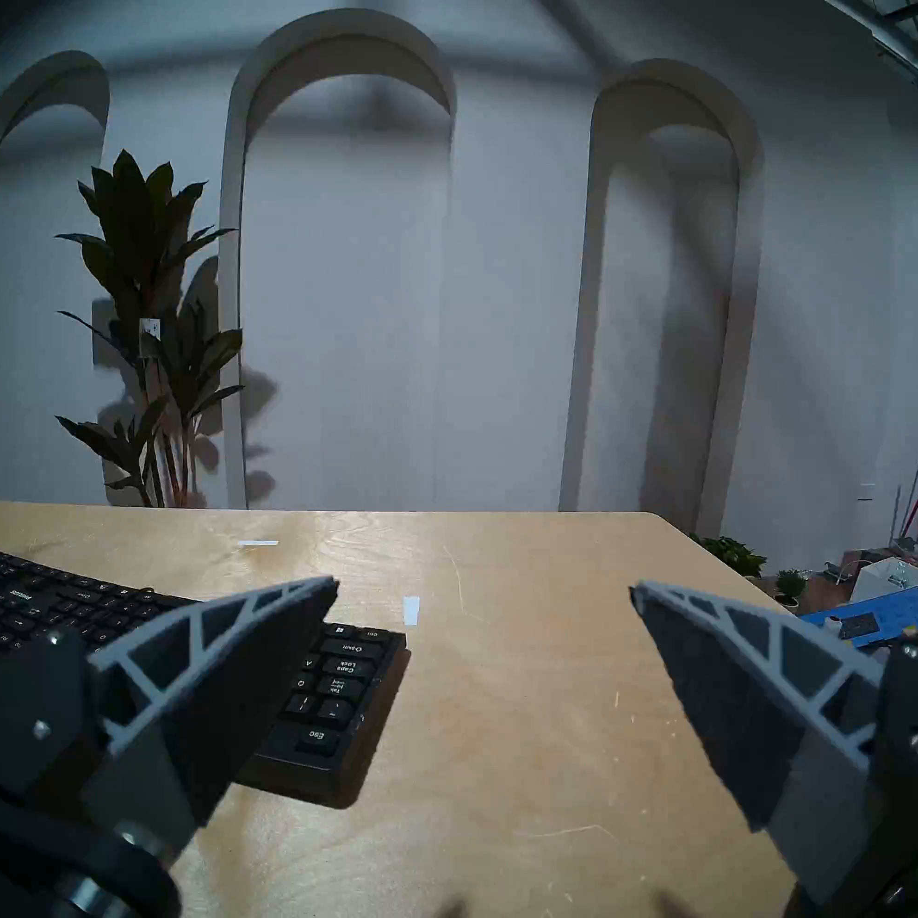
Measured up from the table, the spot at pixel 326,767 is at 2.6 cm.
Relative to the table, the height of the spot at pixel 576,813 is 0.0 cm.
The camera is 22.8 cm above the table.
